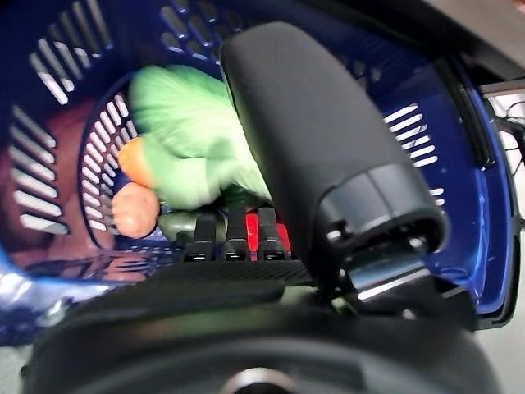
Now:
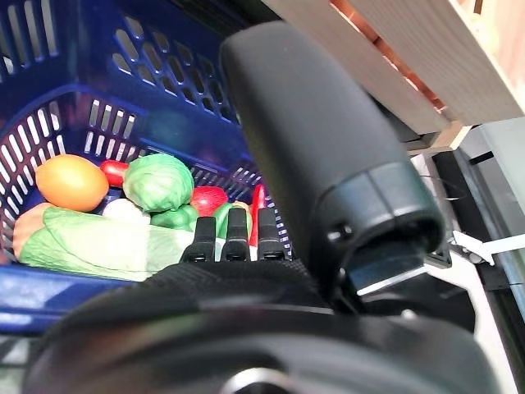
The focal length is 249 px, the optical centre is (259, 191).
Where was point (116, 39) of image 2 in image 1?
[163, 17]
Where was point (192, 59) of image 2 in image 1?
[241, 23]
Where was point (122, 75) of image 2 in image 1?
[173, 54]
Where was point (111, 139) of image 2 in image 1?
hidden
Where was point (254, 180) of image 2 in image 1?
hidden
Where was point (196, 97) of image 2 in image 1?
hidden
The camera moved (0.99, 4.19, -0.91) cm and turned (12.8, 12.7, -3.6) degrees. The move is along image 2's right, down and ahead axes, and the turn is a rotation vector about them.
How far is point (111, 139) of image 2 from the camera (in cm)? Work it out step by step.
Same point in image 1: hidden, so can't triangulate
Depth by eye ≈ 37.5 cm
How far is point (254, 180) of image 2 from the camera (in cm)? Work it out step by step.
Same point in image 1: hidden, so can't triangulate
Depth by eye ≈ 46.3 cm
